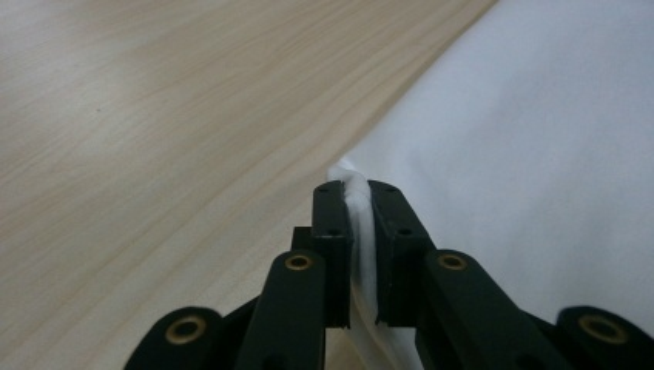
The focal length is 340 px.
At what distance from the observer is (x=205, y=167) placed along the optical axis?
16.2 cm

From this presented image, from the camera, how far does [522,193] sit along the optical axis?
0.491 feet

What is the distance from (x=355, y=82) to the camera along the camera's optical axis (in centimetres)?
19.1

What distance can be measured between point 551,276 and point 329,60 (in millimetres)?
155

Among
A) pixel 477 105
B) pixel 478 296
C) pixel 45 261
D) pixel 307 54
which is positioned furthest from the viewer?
pixel 307 54

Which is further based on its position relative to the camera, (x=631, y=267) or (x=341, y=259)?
(x=631, y=267)

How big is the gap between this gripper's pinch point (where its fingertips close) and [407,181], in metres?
0.048

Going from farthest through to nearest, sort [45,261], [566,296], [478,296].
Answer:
[45,261]
[566,296]
[478,296]

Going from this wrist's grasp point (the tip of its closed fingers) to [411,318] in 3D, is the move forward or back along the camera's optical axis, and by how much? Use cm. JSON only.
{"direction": "back", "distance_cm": 3.3}

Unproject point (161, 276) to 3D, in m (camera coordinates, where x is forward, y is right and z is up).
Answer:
(0.137, -0.068, -0.038)

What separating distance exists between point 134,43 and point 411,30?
0.171 m

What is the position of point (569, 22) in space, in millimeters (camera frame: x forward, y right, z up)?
(213, 156, 105)

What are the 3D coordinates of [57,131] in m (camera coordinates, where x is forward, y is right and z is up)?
(0.169, -0.137, 0.027)

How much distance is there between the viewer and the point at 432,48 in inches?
8.15

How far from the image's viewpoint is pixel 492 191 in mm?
151

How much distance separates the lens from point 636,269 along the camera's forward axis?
4.80 inches

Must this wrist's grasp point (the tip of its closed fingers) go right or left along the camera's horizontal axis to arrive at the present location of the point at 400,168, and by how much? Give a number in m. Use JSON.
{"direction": "right", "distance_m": 0.025}

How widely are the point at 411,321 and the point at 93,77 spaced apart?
0.208 m

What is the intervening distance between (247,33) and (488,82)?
0.479ft

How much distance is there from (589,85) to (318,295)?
0.209m

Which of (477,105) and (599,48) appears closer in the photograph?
(477,105)

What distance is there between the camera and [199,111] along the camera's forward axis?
0.583 feet

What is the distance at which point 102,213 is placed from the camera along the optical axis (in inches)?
5.87

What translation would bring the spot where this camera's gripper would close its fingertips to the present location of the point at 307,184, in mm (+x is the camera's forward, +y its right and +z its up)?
(46, -19, 8)

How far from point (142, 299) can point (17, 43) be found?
0.183 metres

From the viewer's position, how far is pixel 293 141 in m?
0.171
